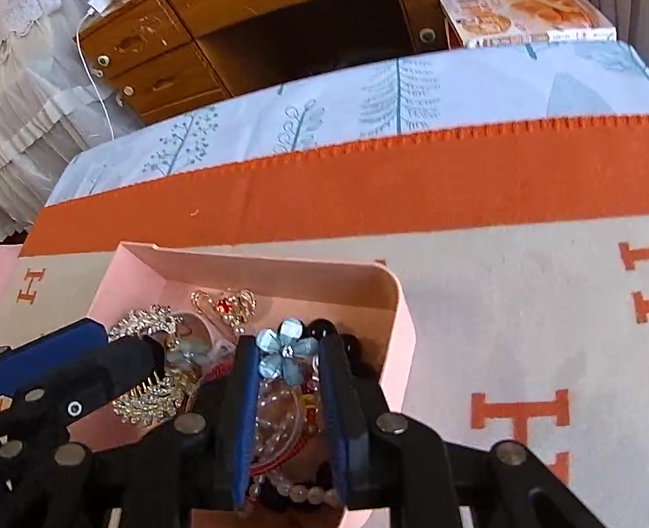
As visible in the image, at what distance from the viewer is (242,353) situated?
0.360 feet

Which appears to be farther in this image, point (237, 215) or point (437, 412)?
point (237, 215)

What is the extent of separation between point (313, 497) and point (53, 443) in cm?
10.1

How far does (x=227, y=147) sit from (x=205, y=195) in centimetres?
5.3

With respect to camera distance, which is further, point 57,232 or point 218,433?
point 57,232

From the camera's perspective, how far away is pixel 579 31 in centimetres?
38.3

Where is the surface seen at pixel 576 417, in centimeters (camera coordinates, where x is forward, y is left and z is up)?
(13.6, -11.0, -6.7)

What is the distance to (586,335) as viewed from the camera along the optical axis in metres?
0.151

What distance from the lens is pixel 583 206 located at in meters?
0.180

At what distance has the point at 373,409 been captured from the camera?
90mm

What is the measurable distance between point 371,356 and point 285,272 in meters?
0.057

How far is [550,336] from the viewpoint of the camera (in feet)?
0.521

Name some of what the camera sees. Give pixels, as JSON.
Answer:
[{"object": "blue flower brooch", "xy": [285, 349]}]

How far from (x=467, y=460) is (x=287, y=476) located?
10.7 centimetres

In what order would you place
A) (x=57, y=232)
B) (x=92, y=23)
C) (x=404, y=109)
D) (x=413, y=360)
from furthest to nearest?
(x=92, y=23)
(x=57, y=232)
(x=404, y=109)
(x=413, y=360)

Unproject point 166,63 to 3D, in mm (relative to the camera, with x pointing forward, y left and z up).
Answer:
(867, 401, 518)

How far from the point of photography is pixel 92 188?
383 millimetres

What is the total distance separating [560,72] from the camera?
23.1cm
